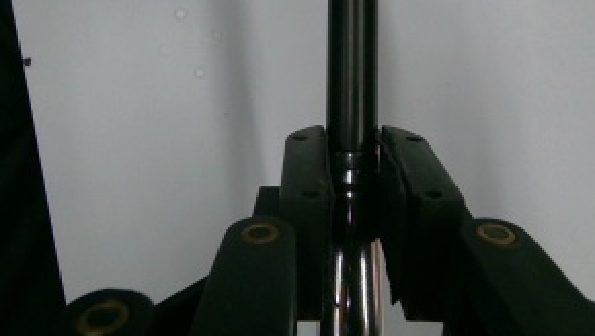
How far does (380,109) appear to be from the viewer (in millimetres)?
162

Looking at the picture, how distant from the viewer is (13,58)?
171mm

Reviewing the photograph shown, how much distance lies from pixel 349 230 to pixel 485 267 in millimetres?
31

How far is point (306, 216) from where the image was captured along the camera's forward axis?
73mm

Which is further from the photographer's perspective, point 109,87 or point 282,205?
point 109,87

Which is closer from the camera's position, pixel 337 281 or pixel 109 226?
pixel 337 281

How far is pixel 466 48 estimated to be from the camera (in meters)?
0.166

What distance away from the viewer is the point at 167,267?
0.504 feet

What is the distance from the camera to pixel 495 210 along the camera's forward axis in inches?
6.42

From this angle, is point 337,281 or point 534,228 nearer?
point 337,281

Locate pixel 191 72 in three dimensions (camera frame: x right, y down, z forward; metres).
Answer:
(-0.037, -0.034, 0.157)

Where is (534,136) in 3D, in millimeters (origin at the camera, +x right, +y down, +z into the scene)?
(91, -12, 166)

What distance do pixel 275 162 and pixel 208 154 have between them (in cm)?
2.4

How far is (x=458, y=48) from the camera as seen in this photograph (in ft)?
0.542

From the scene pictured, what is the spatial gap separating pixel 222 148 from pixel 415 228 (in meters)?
0.097

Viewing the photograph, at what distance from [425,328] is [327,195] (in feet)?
0.352

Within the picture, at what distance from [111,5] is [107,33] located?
1.0 cm

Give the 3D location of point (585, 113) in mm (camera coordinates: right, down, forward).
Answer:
(113, -21, 168)

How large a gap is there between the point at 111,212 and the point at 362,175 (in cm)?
10.0

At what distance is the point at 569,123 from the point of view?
0.167 meters

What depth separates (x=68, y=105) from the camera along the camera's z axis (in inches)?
6.05
